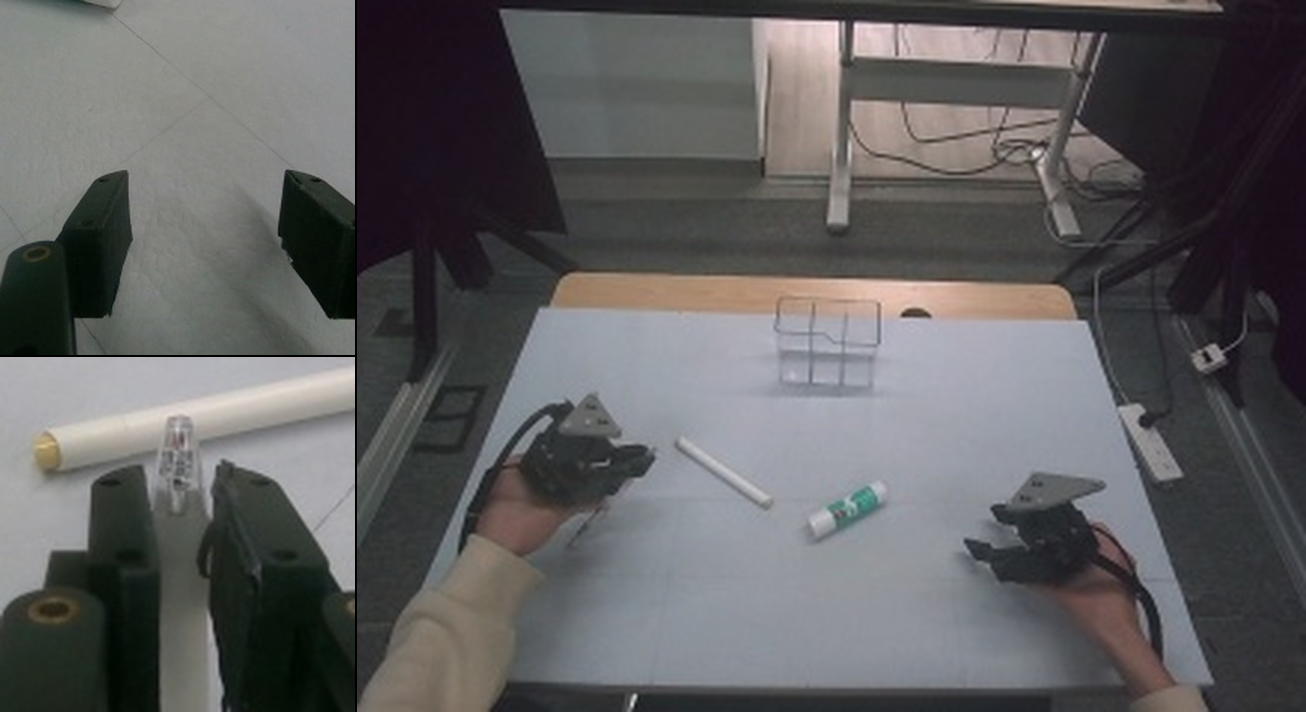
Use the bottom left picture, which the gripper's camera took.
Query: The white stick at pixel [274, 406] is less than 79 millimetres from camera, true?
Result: No
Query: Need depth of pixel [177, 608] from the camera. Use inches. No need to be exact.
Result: 4 inches
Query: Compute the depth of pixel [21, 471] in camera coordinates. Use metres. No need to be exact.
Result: 0.19 metres
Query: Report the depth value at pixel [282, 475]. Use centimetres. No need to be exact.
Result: 19 centimetres
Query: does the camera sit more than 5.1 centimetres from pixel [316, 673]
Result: Yes
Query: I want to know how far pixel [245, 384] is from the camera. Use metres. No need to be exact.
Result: 0.20 metres
